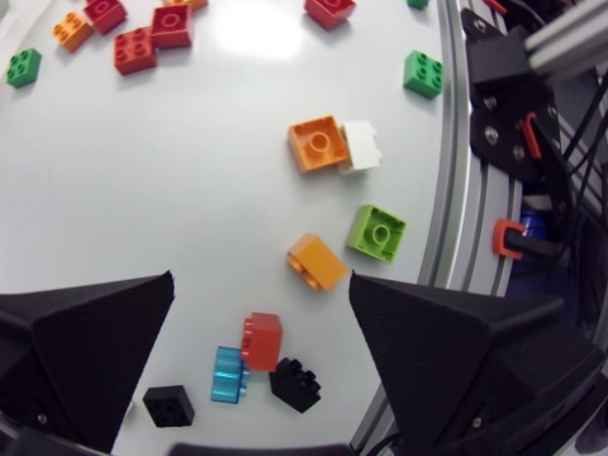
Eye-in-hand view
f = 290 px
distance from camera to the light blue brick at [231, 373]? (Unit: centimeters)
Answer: 17.1
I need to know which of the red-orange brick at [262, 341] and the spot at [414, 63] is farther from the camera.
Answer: spot at [414, 63]
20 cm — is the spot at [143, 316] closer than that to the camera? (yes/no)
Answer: Yes
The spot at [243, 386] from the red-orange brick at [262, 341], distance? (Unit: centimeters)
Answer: 4.2
